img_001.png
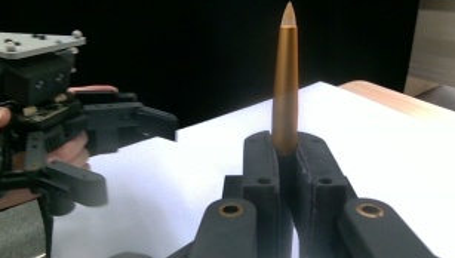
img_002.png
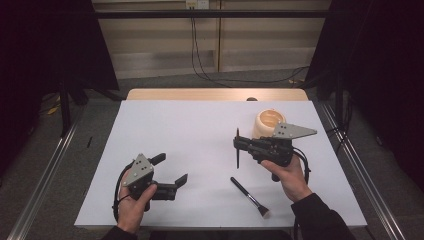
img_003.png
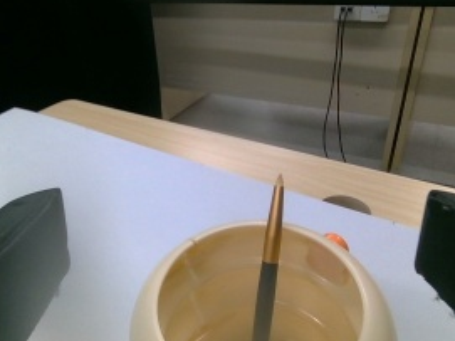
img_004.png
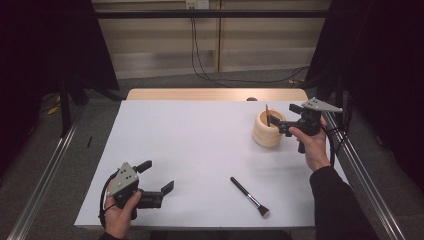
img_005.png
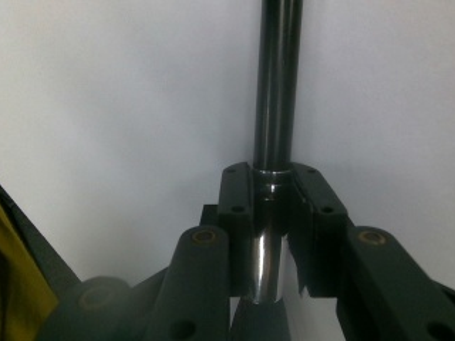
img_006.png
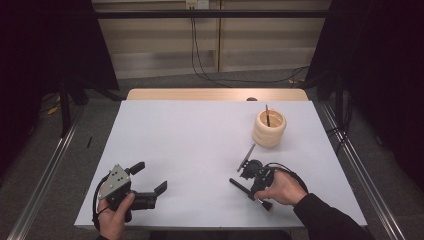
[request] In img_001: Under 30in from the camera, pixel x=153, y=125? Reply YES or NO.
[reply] YES
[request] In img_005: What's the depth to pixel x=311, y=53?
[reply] 3.8in
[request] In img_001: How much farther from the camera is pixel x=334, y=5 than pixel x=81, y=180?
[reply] 35.0in
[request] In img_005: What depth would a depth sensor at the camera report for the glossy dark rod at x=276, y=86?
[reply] 3.1in
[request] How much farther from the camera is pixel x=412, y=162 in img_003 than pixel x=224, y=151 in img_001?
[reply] 42.2in
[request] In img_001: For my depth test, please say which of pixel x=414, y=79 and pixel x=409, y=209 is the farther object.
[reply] Pixel x=414, y=79
